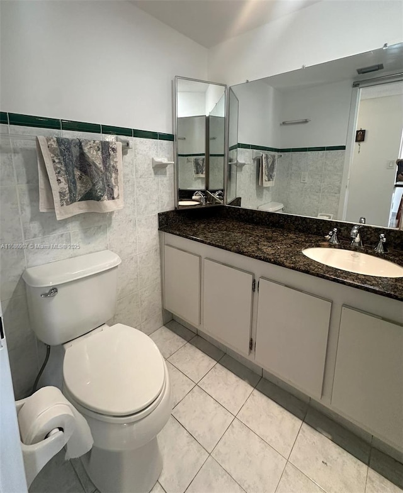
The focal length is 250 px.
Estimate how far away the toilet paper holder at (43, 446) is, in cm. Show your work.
Opposite edges: (16, 401), (28, 488)
True size ≈ 17.7 cm
Size in the image = √((28 − 16)² + (488 − 401)²) = 88 px
Distance from the camera = focal length × true size / size in the image = 250 × 17.7 / 88 = 50.3 cm
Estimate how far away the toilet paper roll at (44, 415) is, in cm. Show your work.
Opposite edges: (19, 427), (71, 405)
True size ≈ 12.3 cm
Size in the image = √((71 − 19)² + (427 − 405)²) = 56 px
Distance from the camera = focal length × true size / size in the image = 250 × 12.3 / 56 = 54.9 cm
